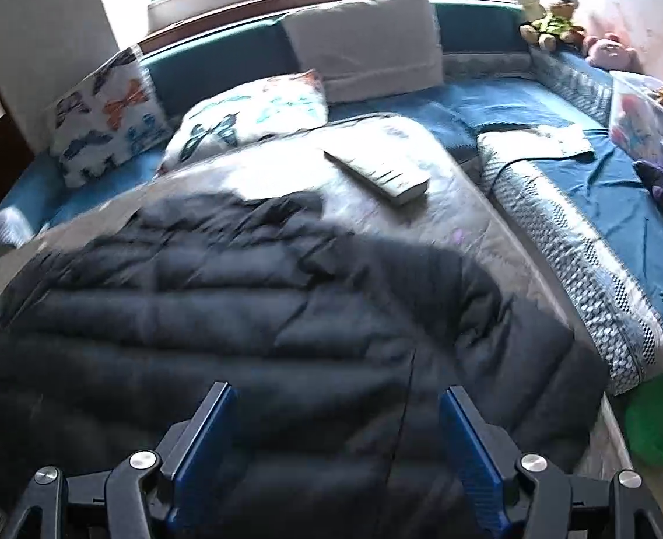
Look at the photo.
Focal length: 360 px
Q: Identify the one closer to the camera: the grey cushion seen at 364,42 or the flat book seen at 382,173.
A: flat book
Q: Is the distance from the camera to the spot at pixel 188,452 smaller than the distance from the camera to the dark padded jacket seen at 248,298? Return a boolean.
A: true
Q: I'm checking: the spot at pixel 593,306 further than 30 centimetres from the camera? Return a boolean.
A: true
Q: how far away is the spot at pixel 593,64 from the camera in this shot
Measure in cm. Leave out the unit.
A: 107.0
